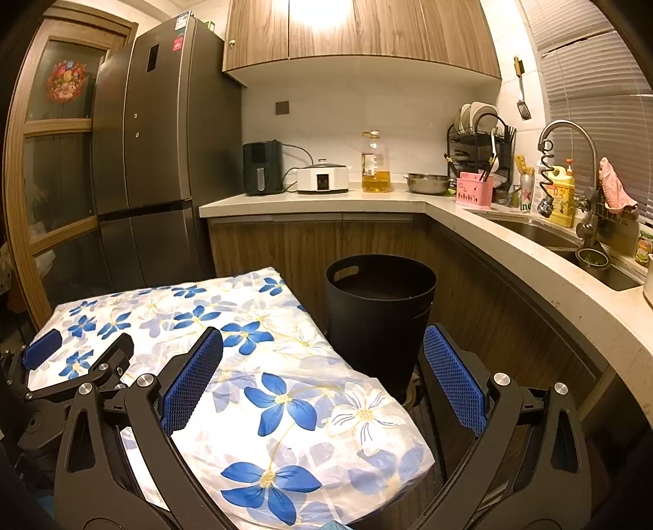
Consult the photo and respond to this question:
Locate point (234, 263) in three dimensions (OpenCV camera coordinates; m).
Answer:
(-0.417, 0.021, 1.113)

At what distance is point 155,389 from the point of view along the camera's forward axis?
0.206 feet

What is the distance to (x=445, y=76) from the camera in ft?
3.32

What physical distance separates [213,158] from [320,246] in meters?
0.71

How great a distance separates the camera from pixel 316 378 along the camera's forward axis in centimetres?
32.6

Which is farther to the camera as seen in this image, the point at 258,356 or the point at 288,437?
the point at 258,356

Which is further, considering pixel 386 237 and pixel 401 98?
pixel 401 98

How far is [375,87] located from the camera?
1.25 metres

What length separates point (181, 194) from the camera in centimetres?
87.9

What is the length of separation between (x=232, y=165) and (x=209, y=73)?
0.58 meters

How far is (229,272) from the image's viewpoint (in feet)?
3.72

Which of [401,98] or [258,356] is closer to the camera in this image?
[258,356]

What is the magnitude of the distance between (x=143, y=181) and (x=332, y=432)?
3.830 feet

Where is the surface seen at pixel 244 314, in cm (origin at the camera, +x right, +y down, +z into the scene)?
(-16.5, 11.4, 49.3)

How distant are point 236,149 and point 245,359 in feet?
4.44

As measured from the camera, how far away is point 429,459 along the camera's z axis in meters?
0.19

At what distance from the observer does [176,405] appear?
66 millimetres

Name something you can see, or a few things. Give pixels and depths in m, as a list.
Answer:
- cut-out handle [346, 273]: 0.603 m
